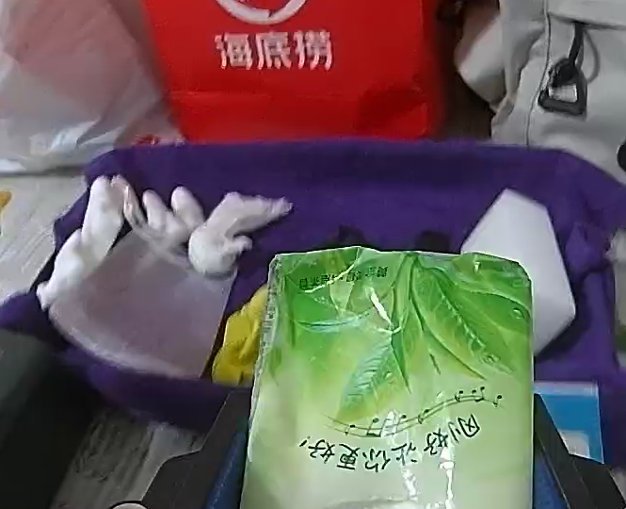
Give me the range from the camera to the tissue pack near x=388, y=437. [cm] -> 9.7 centimeters
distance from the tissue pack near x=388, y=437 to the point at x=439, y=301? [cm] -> 2.8 centimeters
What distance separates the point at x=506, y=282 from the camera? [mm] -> 110 millimeters
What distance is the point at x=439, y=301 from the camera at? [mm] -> 109 millimeters
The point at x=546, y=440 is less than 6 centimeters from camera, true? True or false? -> false
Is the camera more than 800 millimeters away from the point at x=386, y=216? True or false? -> false
